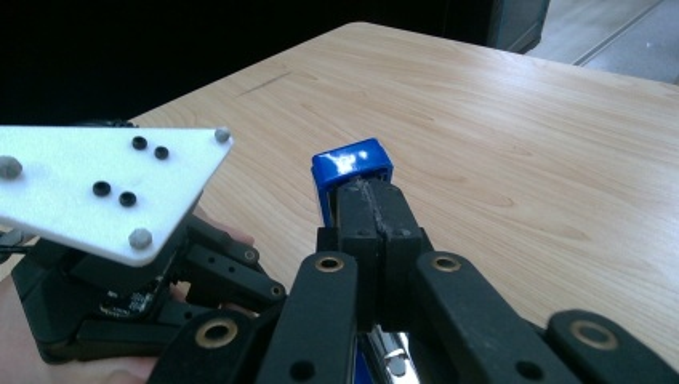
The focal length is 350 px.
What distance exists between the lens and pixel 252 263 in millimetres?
168

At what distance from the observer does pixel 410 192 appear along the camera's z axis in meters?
0.28

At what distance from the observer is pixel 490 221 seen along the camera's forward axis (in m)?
0.25

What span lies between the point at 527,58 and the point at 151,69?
2.169 ft

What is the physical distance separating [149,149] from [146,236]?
1.31 inches

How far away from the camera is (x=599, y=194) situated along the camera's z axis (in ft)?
0.83

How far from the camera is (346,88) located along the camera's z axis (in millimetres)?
425

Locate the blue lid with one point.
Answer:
(353,168)

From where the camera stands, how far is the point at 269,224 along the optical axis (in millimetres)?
273

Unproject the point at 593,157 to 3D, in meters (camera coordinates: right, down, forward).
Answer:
(0.208, -0.028, 0.282)

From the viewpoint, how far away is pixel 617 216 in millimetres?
237

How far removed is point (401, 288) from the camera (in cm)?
7.8

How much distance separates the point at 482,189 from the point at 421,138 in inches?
3.30

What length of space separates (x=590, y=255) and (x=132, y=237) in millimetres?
250

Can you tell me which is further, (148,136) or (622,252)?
(622,252)

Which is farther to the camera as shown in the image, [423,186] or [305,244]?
[423,186]

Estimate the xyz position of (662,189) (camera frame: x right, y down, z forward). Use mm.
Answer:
(233, -1, 249)

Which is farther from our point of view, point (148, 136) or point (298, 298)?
point (148, 136)
